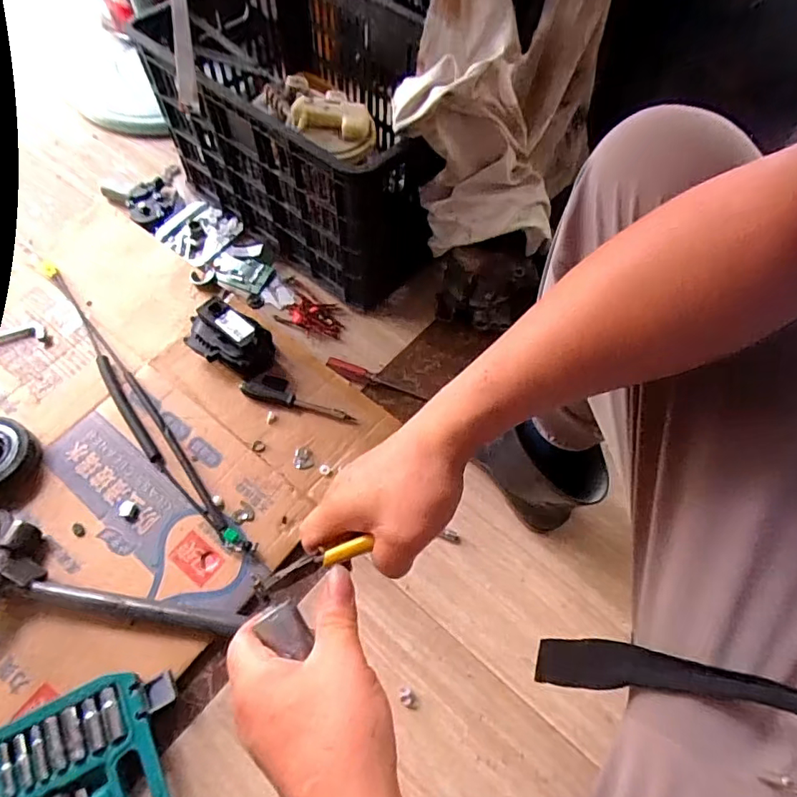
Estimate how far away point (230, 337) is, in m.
0.71
